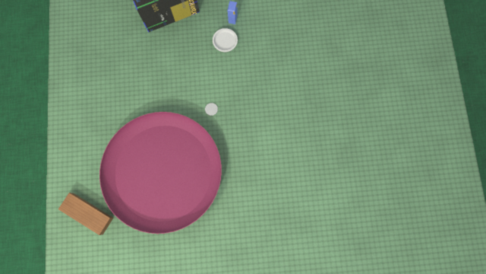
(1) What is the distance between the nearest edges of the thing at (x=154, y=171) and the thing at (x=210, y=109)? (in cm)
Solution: 4 cm.
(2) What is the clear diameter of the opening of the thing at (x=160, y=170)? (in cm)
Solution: 23 cm.
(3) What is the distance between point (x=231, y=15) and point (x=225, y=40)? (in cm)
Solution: 5 cm.
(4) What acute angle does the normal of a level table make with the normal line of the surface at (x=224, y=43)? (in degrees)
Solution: 0°.
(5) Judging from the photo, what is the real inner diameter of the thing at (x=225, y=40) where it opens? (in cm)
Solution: 5 cm.
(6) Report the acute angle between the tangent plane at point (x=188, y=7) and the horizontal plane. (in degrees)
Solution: 90°.
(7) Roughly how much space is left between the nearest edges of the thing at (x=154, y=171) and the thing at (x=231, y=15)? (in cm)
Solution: 22 cm.
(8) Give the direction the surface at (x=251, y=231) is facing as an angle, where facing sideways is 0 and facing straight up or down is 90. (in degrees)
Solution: 90°.
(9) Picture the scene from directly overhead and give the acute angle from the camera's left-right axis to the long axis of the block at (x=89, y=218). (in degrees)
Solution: 30°.
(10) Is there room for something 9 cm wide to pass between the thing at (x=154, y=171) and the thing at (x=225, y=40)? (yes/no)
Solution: Yes.
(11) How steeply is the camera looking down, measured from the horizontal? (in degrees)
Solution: 78°.
